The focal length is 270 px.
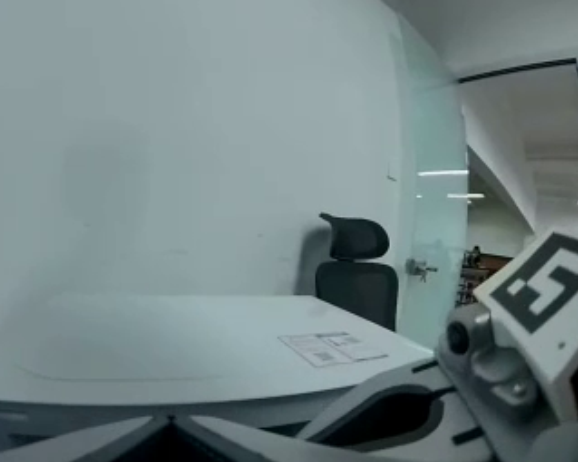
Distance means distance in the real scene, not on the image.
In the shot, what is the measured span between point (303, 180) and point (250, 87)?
1.220 feet

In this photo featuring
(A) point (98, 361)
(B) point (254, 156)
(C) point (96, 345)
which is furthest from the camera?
(B) point (254, 156)

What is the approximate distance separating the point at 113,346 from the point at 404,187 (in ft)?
5.17

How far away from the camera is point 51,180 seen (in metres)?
0.53

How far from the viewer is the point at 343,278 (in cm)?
95.6

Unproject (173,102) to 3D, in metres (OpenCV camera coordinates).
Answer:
(-0.313, -0.399, 0.754)

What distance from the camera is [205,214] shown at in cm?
81.6

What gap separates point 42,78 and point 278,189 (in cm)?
80.6

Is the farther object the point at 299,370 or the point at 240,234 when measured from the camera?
the point at 240,234

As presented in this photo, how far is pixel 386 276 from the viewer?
115.2 centimetres

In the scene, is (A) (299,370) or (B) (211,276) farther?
(B) (211,276)

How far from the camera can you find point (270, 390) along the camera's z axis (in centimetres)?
16.9

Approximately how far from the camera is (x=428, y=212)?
168.2 cm

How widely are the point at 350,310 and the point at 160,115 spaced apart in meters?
0.86

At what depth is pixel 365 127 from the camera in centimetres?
132.1

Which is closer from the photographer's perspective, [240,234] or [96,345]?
[96,345]

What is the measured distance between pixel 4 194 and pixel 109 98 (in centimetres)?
39.3

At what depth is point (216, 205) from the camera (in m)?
0.84

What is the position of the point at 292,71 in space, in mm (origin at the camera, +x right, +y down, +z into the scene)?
(46, -609, 1056)

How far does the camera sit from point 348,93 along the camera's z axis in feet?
4.13

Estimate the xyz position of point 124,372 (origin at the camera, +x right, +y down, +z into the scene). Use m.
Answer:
(-0.108, 0.098, 0.147)

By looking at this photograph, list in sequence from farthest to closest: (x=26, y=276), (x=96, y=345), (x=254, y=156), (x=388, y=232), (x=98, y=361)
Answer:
(x=388, y=232)
(x=254, y=156)
(x=26, y=276)
(x=96, y=345)
(x=98, y=361)

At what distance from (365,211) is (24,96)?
131.3 centimetres
